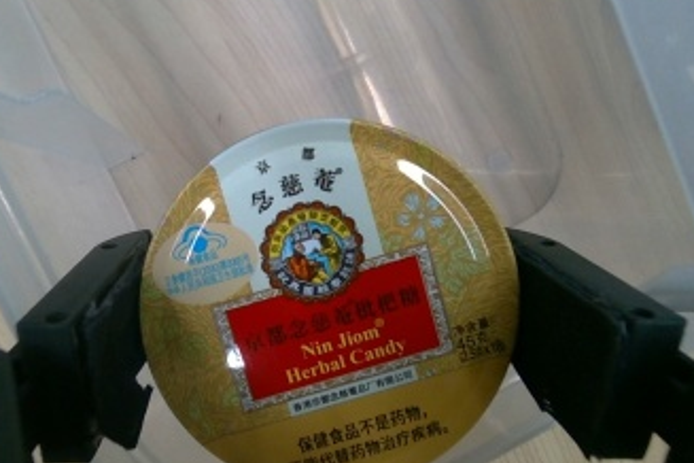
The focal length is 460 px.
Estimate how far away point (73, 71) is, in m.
0.173
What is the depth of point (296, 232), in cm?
7.9
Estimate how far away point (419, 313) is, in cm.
8.0
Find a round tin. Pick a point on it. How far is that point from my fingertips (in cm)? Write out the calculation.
Where the fingertips would meet: at (317, 258), depth ≈ 11.2 cm
Round tin: at (330, 279), depth ≈ 8.0 cm
Forward = object depth - fingertip depth = 8.0 - 11.2 = -3.2 cm
Right of the fingertips ≈ 0.0 cm
Down from the fingertips ≈ 0.1 cm
Distance = √(forward² + right² + down²) = √((-3.2)² + 0.0² + 0.1²) = 3.2 cm
